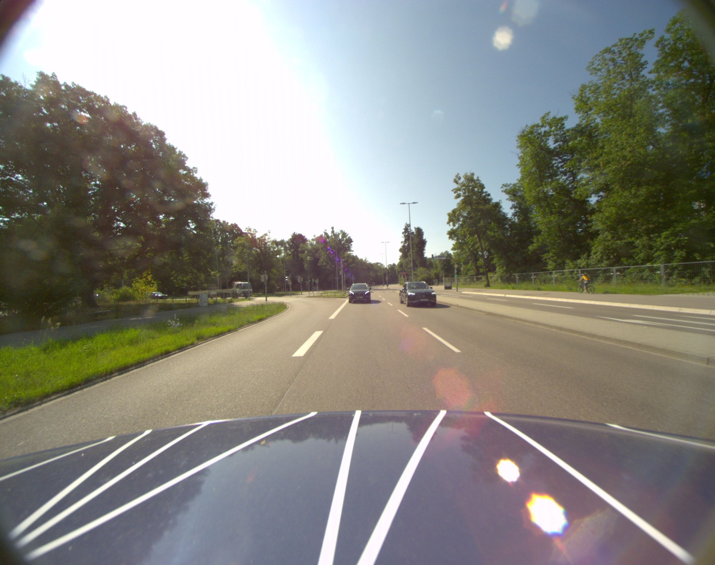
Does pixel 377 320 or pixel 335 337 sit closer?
pixel 335 337

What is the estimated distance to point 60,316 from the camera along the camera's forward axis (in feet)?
40.5

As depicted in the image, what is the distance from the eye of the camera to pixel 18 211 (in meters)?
16.9

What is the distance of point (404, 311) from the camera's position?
46.3 ft

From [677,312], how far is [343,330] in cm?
1500

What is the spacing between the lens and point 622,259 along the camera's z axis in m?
24.3

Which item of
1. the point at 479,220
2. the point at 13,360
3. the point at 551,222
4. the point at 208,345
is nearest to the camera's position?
the point at 13,360

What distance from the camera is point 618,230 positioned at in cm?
2244

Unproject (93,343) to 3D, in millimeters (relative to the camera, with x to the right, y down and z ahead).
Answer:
(-7479, 1651, 7076)

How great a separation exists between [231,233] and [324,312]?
65.1m

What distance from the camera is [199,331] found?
9.09m

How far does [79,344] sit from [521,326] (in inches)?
525

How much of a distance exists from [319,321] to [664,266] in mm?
27401

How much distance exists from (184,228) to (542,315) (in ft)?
107

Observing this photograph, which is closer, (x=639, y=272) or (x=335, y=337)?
(x=335, y=337)

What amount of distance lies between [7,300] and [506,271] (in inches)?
2015

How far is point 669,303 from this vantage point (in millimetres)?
13498

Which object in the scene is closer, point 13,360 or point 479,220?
point 13,360

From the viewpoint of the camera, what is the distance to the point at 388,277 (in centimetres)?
6608

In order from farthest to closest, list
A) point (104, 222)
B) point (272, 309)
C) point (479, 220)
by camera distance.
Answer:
point (479, 220) > point (104, 222) > point (272, 309)

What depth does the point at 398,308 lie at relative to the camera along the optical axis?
1633cm

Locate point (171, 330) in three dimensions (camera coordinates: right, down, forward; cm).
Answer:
(-647, 157, 868)

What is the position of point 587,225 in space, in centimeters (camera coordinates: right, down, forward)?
(2616, -680, 2868)
